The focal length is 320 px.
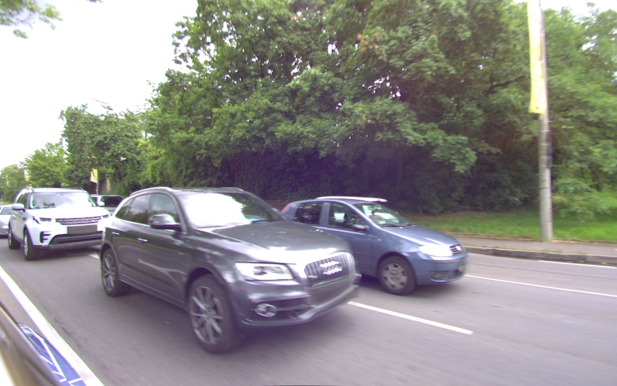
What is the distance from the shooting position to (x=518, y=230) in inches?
442

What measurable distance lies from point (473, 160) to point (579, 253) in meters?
4.11

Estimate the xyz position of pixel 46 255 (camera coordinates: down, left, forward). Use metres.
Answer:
(1.64, 6.78, 8.46)

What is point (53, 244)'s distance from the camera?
784 centimetres

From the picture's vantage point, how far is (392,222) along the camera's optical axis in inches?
230

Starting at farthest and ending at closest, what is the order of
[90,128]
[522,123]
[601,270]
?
[90,128] → [522,123] → [601,270]

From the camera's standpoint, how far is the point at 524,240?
33.4 feet

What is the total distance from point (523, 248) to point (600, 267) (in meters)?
1.84

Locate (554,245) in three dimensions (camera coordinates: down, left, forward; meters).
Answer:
(1.49, -7.14, 9.11)

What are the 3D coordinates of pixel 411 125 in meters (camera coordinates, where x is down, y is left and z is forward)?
(-2.19, -3.67, 10.92)

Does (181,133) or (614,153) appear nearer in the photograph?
(614,153)

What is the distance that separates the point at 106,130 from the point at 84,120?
219 centimetres

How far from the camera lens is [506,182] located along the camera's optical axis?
16234mm

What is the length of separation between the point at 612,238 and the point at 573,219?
164 inches

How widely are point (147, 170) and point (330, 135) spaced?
27.3 meters

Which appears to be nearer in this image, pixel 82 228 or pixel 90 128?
pixel 82 228

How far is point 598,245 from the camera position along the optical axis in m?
9.05

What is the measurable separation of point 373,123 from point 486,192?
9.60 metres

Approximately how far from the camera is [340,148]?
12.6m

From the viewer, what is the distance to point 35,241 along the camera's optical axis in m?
7.70

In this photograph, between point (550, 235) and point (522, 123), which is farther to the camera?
point (522, 123)

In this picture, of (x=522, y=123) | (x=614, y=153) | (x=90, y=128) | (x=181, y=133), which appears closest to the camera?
(x=614, y=153)

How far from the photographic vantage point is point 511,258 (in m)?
8.21
